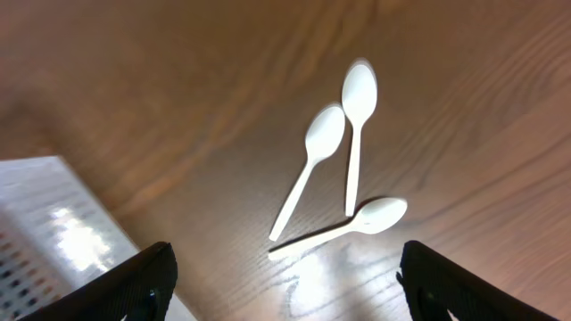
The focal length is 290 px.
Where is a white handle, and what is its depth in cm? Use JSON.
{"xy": [288, 208], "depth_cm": 33.0}
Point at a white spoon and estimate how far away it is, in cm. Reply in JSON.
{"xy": [359, 85], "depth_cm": 30.5}
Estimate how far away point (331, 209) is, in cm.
33.1
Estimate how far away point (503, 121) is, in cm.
31.1
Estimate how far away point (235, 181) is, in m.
0.327
